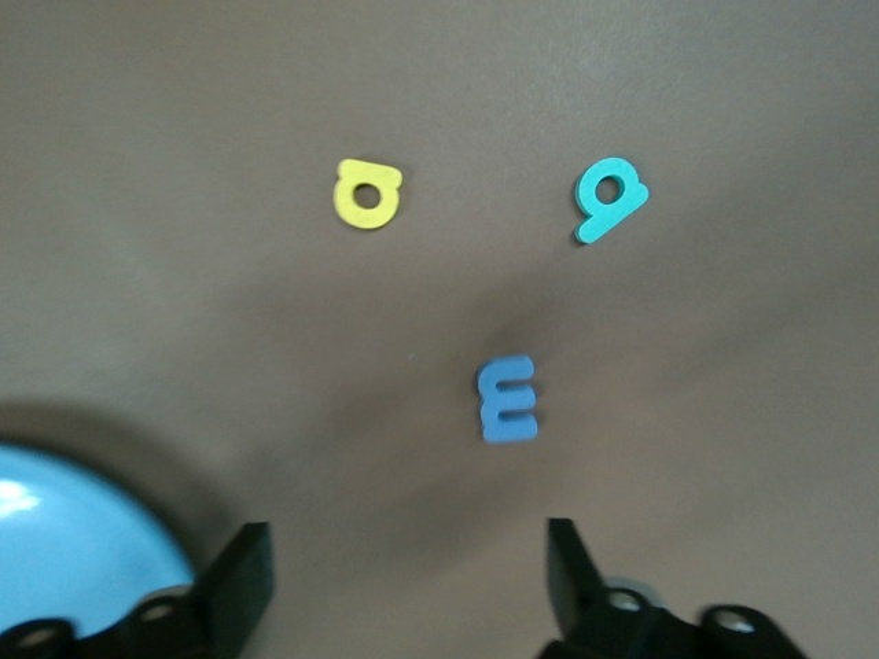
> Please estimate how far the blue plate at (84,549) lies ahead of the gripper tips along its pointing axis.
About 7.7 centimeters along the axis.
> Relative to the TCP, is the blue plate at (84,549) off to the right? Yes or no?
no
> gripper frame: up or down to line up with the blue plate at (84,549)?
It's down in the gripper's frame.
